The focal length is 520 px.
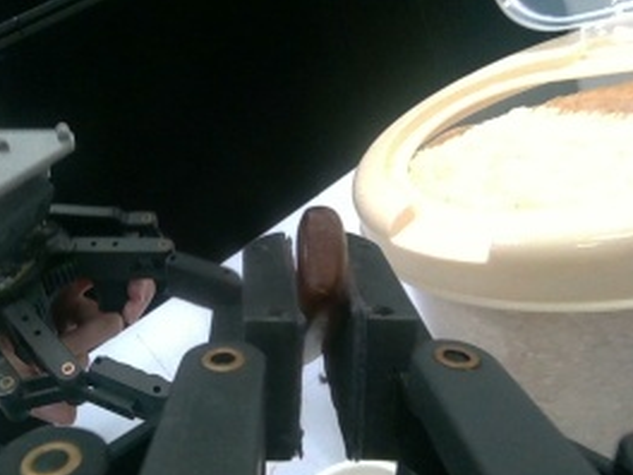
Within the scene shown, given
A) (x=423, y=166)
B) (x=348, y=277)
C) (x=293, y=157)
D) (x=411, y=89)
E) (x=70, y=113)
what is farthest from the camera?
(x=411, y=89)

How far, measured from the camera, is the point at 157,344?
49.2 cm

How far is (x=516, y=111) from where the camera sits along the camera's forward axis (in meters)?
0.280

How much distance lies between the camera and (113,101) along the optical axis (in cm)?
106.7

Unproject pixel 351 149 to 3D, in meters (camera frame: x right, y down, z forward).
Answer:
(0.089, -0.237, 1.436)

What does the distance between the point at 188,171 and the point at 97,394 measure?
1.043 meters

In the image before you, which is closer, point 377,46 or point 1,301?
point 1,301

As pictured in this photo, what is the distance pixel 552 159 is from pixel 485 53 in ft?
4.297

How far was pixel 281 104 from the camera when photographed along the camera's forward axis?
129.0 centimetres

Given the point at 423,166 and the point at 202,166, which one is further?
the point at 202,166

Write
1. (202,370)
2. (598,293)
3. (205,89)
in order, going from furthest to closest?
(205,89) → (598,293) → (202,370)

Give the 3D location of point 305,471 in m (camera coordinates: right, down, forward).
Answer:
(-0.007, 0.139, 0.309)

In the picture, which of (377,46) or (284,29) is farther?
(377,46)

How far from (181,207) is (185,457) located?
1193mm

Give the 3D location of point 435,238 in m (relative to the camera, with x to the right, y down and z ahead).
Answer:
(0.040, 0.000, 0.186)

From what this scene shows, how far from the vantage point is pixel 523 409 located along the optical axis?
0.063 meters

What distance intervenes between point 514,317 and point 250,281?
12.7 cm

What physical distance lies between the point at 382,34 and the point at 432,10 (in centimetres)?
16.0

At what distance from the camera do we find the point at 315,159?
137.7 cm

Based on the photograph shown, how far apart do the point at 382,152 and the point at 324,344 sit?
180 mm

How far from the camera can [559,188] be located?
198 mm

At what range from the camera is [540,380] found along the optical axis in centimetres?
19.7

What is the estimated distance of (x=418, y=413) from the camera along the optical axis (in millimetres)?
71
